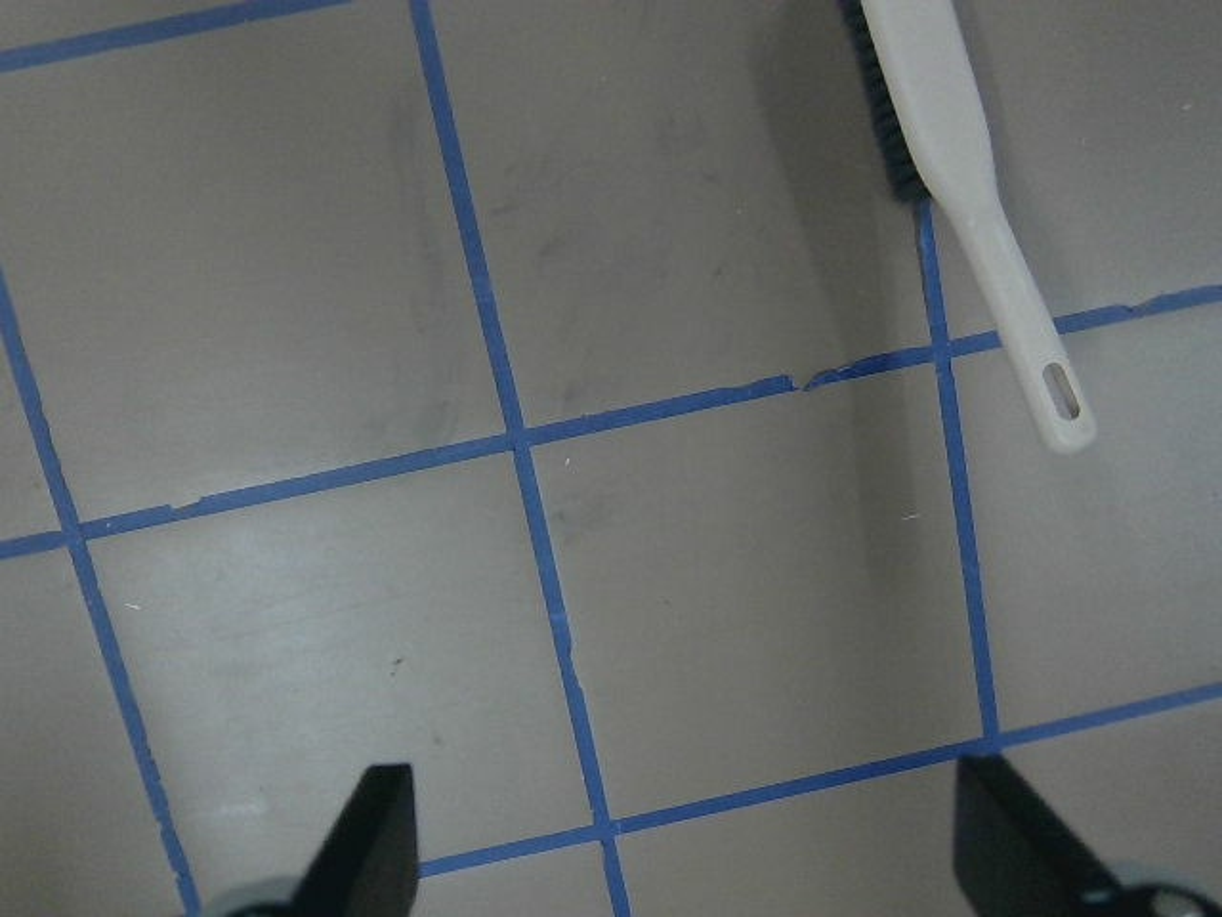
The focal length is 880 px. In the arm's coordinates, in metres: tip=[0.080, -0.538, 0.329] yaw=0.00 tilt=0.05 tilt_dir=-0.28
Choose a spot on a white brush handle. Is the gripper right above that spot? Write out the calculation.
White brush handle: at (913, 33)
Spot straight below the gripper: (610, 500)
Offset right in the picture ~ 0.141 m
Offset up in the picture ~ 0.225 m
Picture right, in the arm's axes = (cos(yaw), sin(yaw)) = (cos(0.00), sin(0.00)) = (1.000, 0.000)
Picture up, in the arm's axes = (-sin(yaw), cos(yaw)) = (0.000, 1.000)
Move = offset right * picture right + offset up * picture up = 0.141 * (1.000, 0.000) + 0.225 * (0.000, 1.000) = (0.141, 0.225) m
Goal = tip + move = (0.080, -0.538) + (0.141, 0.225) = (0.221, -0.313) m
Length of the move = sqrt(0.141**2 + 0.225**2) = 0.266 m
Lined up (within 0.02 m)? 0.266 >= 0.02, so no
